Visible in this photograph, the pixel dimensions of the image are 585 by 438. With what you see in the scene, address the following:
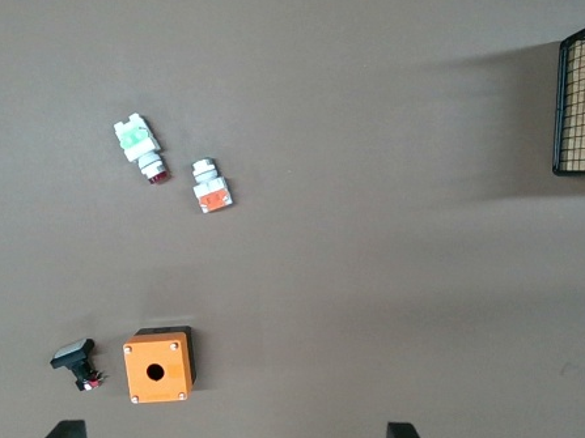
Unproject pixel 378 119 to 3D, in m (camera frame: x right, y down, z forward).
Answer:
(0.105, -0.120, 0.636)

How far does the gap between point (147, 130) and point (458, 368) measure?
1.638 feet

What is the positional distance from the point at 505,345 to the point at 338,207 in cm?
28.4

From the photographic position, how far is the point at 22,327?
2.147ft

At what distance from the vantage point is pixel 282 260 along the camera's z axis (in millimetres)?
649

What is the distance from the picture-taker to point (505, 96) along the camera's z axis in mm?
634

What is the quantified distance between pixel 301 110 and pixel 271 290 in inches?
9.02

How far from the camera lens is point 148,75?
630 mm

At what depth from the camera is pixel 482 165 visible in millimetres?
641

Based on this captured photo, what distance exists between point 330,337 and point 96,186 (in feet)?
1.180

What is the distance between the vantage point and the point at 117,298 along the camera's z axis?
25.66 inches

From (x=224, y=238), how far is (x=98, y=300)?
0.187 meters

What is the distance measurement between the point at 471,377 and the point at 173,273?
0.414 meters

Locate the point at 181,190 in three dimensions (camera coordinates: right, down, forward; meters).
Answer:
(-0.141, -0.036, 0.641)

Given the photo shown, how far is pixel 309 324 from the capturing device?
0.656 m

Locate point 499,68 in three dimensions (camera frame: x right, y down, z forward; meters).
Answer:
(0.247, -0.179, 0.632)

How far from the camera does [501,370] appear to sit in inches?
26.05

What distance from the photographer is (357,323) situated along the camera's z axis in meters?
0.656
